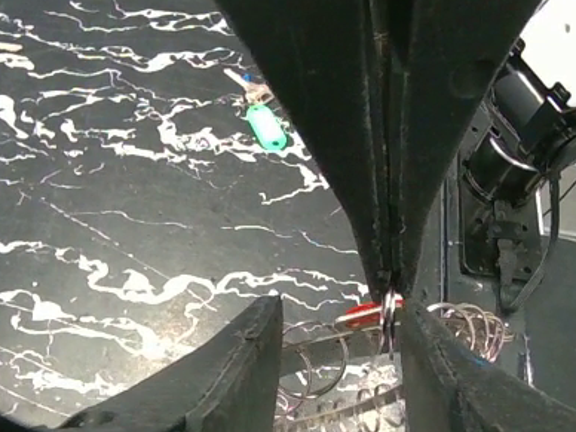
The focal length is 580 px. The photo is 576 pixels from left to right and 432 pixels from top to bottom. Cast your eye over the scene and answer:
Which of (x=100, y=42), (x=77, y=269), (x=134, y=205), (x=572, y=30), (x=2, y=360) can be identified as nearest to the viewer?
(x=572, y=30)

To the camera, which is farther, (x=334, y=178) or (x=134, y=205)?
(x=134, y=205)

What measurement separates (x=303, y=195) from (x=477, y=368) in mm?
392

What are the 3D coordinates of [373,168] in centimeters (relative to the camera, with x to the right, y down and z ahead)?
(1.7, -1.0, 11.6)

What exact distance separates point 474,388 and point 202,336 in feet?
1.132

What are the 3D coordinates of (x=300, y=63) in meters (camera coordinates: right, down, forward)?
(0.002, -0.023, 0.091)

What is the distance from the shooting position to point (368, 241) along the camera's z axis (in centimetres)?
13.5

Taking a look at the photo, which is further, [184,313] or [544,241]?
[544,241]

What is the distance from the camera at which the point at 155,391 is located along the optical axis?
0.088m

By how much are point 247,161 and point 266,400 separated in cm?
38.9

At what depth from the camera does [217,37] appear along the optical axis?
56.5cm

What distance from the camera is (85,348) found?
402mm

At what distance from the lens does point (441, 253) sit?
0.469 meters

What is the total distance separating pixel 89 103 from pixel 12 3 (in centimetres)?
13.9

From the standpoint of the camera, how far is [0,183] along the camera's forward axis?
0.463 meters

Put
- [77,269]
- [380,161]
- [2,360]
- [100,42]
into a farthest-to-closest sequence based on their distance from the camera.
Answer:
[100,42] > [77,269] > [2,360] > [380,161]

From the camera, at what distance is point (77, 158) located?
1.578ft

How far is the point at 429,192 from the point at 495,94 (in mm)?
318

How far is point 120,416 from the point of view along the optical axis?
7.5cm

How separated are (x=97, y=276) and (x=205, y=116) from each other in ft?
0.552

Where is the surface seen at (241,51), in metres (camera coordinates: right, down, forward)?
(-0.043, -0.154, 0.560)

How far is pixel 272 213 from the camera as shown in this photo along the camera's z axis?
1.544 ft
